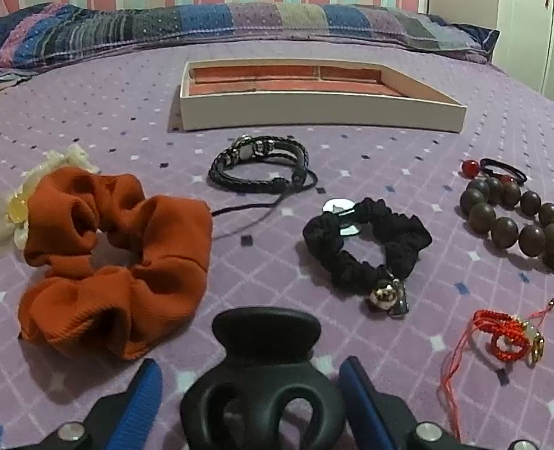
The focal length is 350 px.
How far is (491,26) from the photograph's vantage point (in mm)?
1188

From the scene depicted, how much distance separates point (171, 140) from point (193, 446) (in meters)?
0.279

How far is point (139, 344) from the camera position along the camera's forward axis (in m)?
0.119

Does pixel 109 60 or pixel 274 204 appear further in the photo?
pixel 109 60

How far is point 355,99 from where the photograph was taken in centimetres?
34.7

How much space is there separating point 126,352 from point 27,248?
0.065m

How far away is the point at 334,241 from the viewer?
6.55 inches

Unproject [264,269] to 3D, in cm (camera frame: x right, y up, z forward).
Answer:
(-0.6, -2.1, 16.8)

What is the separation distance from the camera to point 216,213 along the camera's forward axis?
0.202m

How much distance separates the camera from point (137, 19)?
3.240 feet

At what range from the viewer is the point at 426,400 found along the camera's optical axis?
117 mm

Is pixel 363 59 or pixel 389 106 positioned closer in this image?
pixel 389 106

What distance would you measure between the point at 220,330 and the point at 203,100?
0.276 m

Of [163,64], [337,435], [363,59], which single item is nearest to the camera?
[337,435]

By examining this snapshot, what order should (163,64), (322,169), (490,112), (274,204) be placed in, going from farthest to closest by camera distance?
1. (163,64)
2. (490,112)
3. (322,169)
4. (274,204)

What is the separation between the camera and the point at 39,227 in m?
0.117

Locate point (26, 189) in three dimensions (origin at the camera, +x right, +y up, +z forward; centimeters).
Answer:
(-15.4, 2.7, 17.9)

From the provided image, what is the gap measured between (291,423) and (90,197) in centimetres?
12.6

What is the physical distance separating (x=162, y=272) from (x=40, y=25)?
144.6 centimetres

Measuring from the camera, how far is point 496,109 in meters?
0.557

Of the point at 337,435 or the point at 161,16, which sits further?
the point at 161,16

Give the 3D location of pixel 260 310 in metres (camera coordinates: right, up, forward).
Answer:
(-0.004, -0.023, 0.094)

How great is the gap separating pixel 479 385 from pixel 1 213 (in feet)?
0.923
